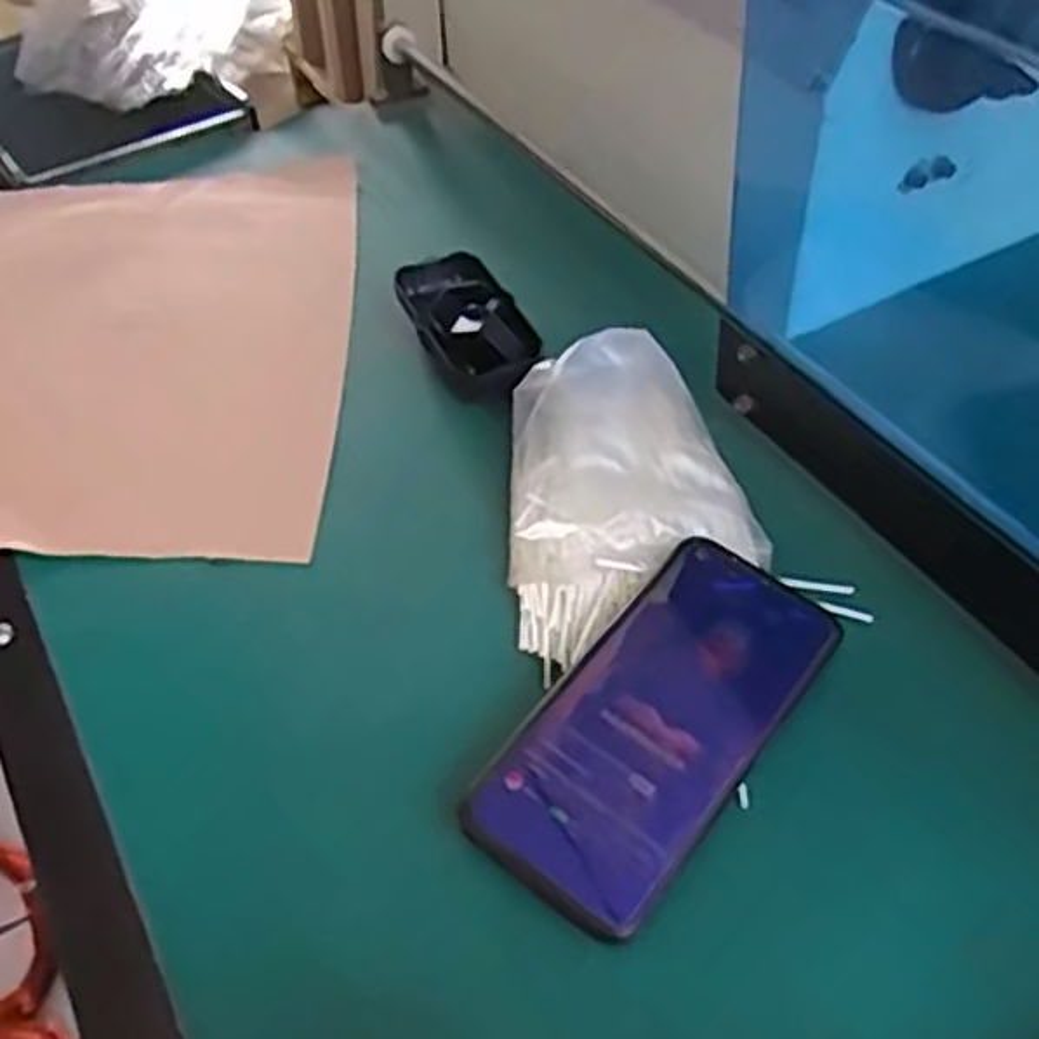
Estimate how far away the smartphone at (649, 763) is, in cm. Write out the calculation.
Edge pixels: (759, 569), (532, 891)
Actual size across the line of sight ≈ 15.2 cm
Size in the image = √((759 − 532)² + (891 − 569)²) = 394 px
Focal length ≈ 1100 px
Depth = focal length × actual size ÷ size in the image = 1100 × 15.2 ÷ 394 = 42.4 cm
